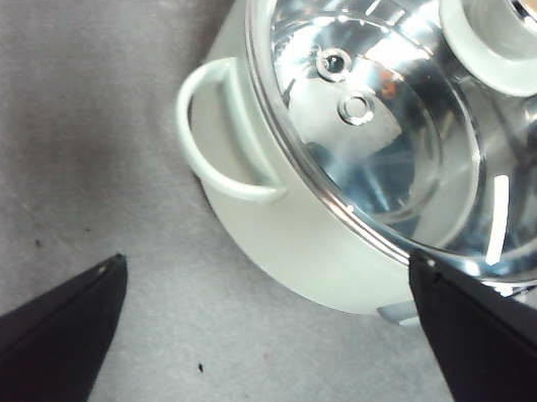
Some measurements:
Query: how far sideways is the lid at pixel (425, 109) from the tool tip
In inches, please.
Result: 5.0 right
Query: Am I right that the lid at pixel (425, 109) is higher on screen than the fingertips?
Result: yes
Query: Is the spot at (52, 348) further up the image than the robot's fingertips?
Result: no
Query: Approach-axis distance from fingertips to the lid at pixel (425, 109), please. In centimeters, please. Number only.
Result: 25.2
